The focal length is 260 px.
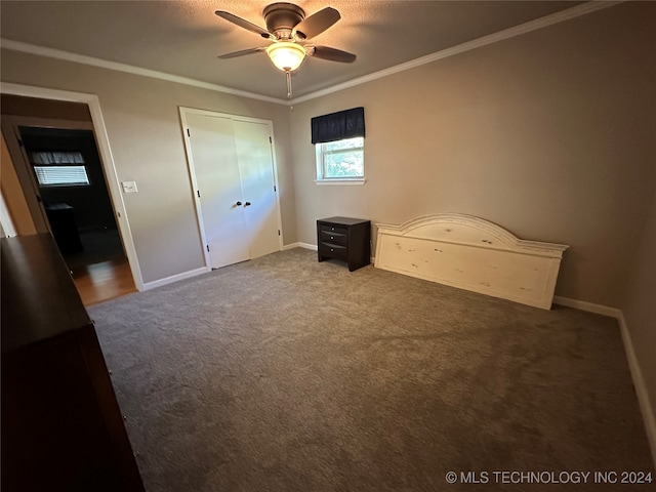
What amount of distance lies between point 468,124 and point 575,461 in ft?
9.03

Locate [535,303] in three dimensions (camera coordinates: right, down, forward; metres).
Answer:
(1.97, 0.55, 2.48)

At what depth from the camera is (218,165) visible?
3697mm

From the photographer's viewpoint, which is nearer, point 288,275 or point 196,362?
point 196,362

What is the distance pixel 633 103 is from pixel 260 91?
3.94 meters

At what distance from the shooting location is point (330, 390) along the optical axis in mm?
1642

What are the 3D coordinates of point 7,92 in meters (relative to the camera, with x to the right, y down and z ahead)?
(-2.78, -1.33, 2.27)

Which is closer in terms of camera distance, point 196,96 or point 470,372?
point 470,372

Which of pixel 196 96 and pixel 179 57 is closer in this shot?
pixel 179 57

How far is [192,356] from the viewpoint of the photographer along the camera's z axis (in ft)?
6.57

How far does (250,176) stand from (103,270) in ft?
8.82

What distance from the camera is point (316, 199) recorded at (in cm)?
443

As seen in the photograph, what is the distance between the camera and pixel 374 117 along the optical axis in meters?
3.42

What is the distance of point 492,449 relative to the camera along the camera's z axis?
4.17ft

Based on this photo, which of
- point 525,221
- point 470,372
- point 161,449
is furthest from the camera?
point 525,221

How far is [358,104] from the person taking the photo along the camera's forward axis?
11.6 feet

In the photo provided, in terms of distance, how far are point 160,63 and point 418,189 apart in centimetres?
317

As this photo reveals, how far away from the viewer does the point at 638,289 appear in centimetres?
190

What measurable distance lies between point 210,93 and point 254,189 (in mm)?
1368

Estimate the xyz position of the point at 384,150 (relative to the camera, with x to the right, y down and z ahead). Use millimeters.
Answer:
(743, -1251, 3420)

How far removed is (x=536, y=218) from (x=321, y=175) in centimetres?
292

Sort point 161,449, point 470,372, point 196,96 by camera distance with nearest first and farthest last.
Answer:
1. point 161,449
2. point 470,372
3. point 196,96

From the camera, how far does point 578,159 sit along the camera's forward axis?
223 cm
